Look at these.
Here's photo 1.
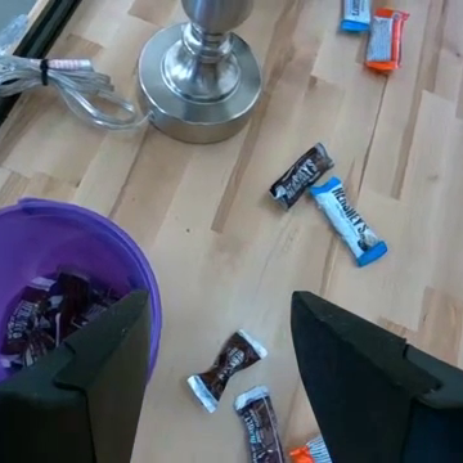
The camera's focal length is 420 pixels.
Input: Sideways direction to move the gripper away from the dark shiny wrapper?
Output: left
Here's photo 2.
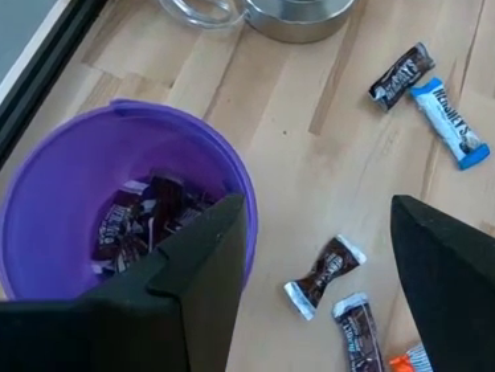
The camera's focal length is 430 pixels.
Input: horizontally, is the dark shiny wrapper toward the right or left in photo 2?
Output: right
